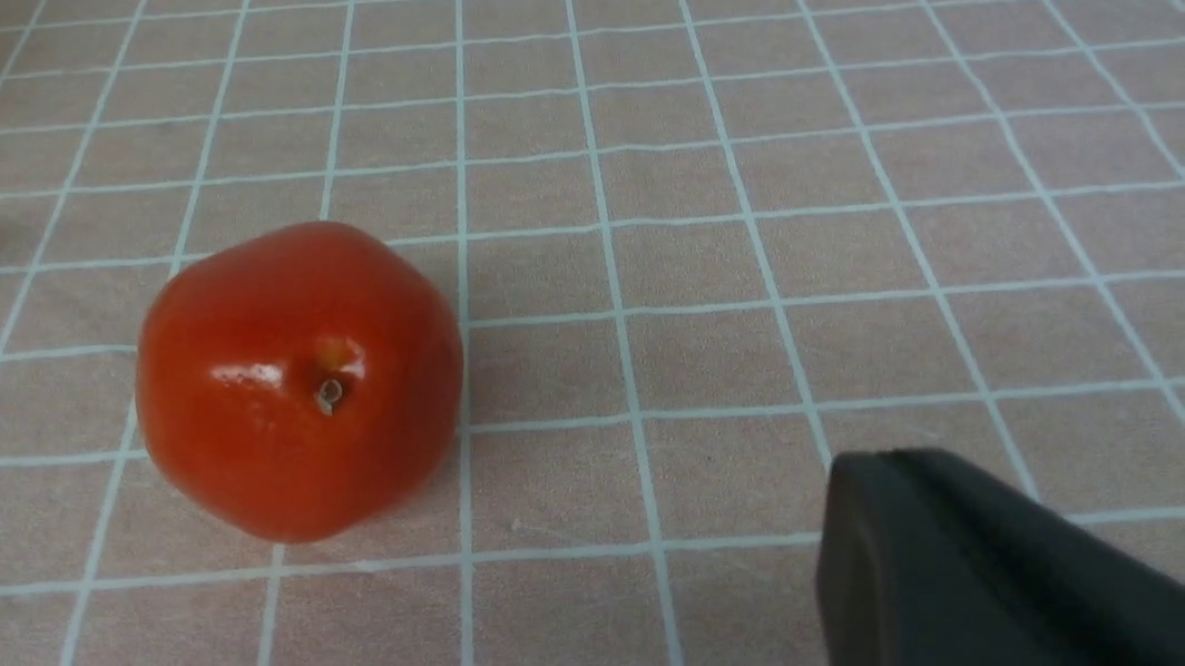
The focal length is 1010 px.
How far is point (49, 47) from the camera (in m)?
0.448
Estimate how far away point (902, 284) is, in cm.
31.1
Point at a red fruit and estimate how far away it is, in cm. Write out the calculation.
Position in the image: (301, 344)
Edges: (148, 448), (454, 317)
Size in the image = sqrt((454 - 148)**2 + (448 - 317)**2) = 333 px
Physical size ~ 7.8 cm
Distance = focal length * physical size / size in the image = 1010 * 7.8 / 333 = 23.7 cm
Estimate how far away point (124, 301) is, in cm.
33.6
